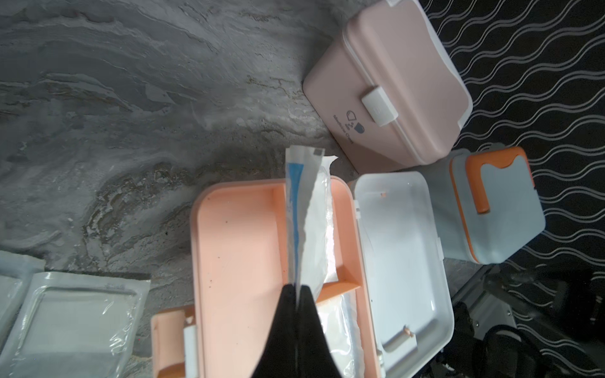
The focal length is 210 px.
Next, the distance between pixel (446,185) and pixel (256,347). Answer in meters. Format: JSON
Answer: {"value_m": 0.333}
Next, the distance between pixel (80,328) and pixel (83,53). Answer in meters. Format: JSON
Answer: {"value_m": 0.282}
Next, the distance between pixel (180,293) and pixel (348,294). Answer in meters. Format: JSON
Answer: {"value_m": 0.196}
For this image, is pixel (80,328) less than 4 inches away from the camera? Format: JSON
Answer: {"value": false}
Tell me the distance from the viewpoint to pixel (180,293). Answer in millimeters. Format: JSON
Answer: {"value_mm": 258}
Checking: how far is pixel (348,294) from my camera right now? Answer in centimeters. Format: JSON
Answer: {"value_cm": 23.6}
